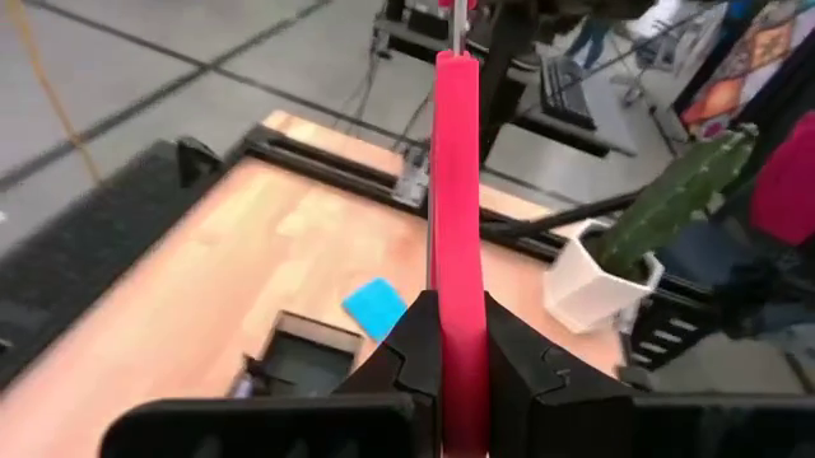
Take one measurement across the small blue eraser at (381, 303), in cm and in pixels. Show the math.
Real size ≈ 7.1 cm
Edges: (359, 323), (396, 291)
Apparent size = √((396 - 359)² + (323 - 291)²) = 49 px
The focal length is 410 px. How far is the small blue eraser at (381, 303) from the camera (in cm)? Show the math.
Distance = focal length · real size / apparent size = 410 · 7.1 / 49 = 59.4 cm
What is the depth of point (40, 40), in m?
2.317
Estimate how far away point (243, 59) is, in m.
2.843
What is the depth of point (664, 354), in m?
0.847
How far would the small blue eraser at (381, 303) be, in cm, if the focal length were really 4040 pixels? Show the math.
Distance = focal length · real size / apparent size = 4040 · 7.1 / 49 = 585.4 cm
